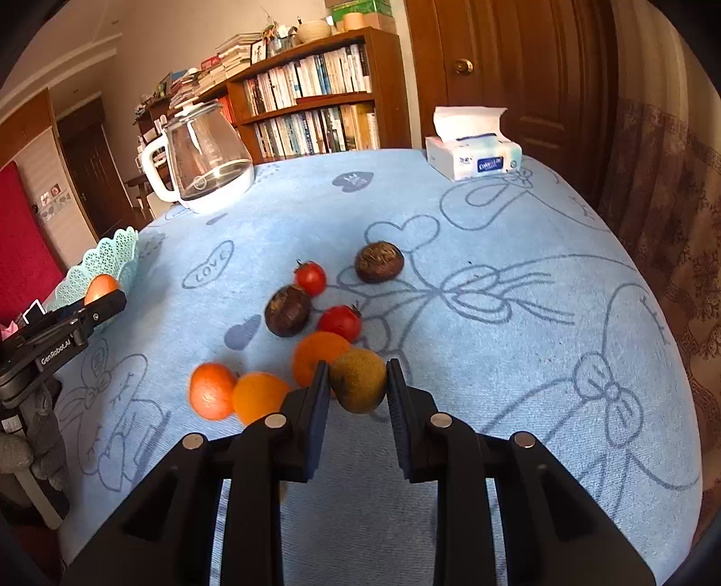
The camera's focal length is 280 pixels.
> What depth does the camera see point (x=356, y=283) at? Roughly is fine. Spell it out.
two hundred thirty-three millimetres
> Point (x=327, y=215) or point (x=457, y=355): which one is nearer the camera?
point (x=457, y=355)
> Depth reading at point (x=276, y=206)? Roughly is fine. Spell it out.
three hundred sixty-four millimetres
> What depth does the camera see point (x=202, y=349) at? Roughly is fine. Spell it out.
two hundred seven millimetres
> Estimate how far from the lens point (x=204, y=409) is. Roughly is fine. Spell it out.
one hundred forty-one millimetres
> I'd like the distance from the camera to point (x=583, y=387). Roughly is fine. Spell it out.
one hundred thirty-one millimetres
